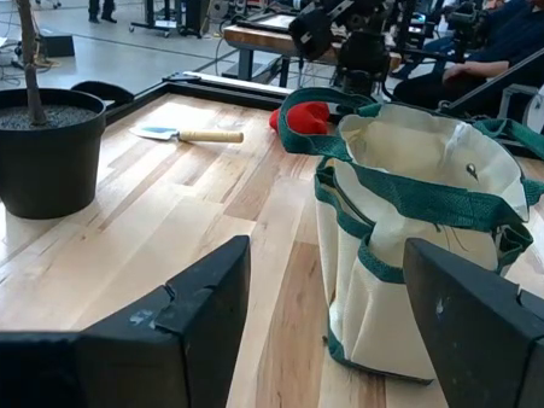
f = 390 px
1. how much further forward from the gripper tips to the bag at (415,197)
[cm] Roughly is fine.
9 centimetres
2. how much further forward from the gripper tips to the green loop handle at (492,130)
[cm] Roughly is fine.
23 centimetres
3. Is the bag right of the gripper or left of it?
right
4. is the gripper right of the green loop handle at (492,130)
(yes/no)
no
